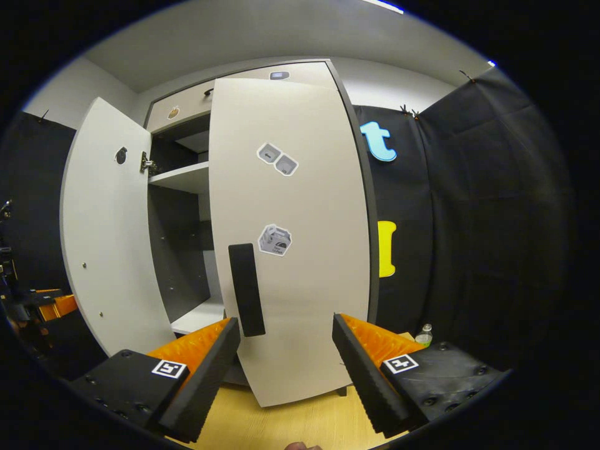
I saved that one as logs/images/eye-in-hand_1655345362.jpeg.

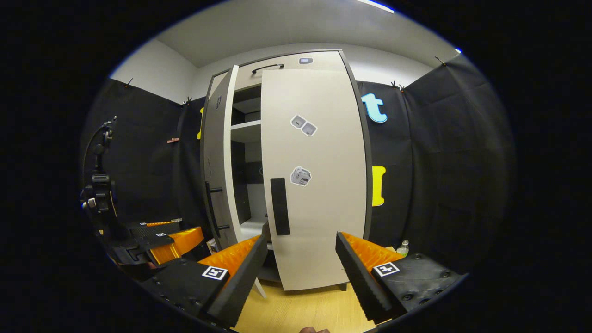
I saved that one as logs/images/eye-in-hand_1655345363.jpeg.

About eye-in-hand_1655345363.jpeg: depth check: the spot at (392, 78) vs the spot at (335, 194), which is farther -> the spot at (392, 78)
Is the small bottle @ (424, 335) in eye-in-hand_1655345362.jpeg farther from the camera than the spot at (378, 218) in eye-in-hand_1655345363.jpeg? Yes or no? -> no
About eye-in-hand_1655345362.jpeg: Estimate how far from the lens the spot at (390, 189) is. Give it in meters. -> 0.997 meters
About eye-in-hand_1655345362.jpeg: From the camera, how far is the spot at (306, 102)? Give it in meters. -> 0.332 meters
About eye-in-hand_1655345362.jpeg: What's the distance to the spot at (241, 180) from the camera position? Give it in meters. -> 0.303 meters
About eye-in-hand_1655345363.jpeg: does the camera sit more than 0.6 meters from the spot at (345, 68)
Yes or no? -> no
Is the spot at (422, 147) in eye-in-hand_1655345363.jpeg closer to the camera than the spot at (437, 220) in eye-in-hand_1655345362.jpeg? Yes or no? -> yes
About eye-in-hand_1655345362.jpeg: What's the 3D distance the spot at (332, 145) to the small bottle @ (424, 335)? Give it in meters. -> 0.716 meters
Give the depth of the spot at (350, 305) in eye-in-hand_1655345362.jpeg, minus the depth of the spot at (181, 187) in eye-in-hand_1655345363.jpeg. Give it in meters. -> -0.362 meters
